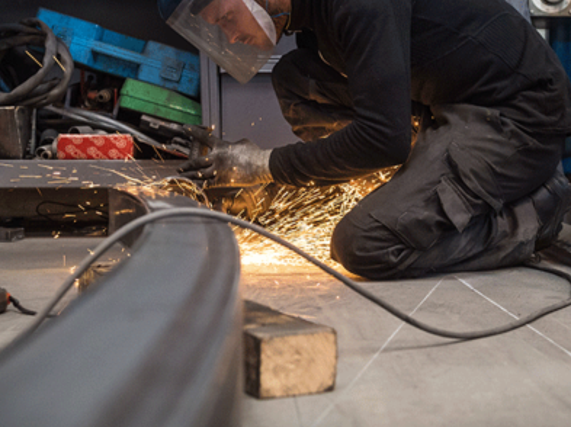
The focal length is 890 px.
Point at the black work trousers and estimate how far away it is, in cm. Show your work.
Position in the image: (439, 183)
Edge pixels: (282, 111), (555, 233)
Size in pixels = √((555 − 282)² + (233 − 111)²) = 299 px
Actual size ≈ 70.8 cm
Depth = focal length × actual size ÷ size in pixels = 890 × 70.8 ÷ 299 = 210.7 cm
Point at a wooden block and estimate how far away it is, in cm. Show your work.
Position in the image: (286, 353)
Edge pixels: (244, 328), (334, 382)
Size in pixels = √((334 − 244)² + (382 − 328)²) = 105 px
Actual size ≈ 16.3 cm
Depth = focal length × actual size ÷ size in pixels = 890 × 16.3 ÷ 105 = 138.2 cm
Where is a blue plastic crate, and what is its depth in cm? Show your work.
Position in the image: (125, 54)
Edge pixels: (38, 18), (198, 82)
Size in pixels = √((198 − 38)² + (82 − 18)²) = 172 px
Actual size ≈ 55.5 cm
Depth = focal length × actual size ÷ size in pixels = 890 × 55.5 ÷ 172 = 287.2 cm
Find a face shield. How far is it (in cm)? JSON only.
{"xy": [225, 25], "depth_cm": 209.0}
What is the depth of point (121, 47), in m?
2.895
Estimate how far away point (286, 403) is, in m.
1.366
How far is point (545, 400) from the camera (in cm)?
139.7
